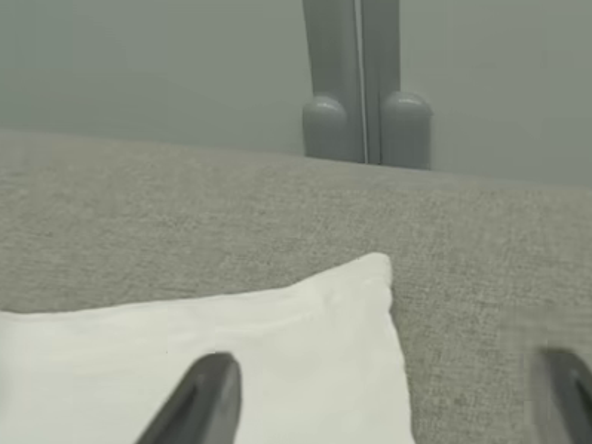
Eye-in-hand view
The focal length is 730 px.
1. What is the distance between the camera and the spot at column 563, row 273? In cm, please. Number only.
21.6
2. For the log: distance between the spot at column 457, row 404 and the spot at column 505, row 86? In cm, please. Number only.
43.0
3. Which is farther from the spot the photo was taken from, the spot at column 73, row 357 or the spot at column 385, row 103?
spot at column 385, row 103
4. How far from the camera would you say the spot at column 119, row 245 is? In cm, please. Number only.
24.5
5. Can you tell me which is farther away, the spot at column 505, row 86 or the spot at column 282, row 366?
spot at column 505, row 86
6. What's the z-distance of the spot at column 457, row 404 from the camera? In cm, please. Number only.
17.2
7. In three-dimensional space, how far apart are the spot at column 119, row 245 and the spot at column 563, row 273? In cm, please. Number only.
14.1
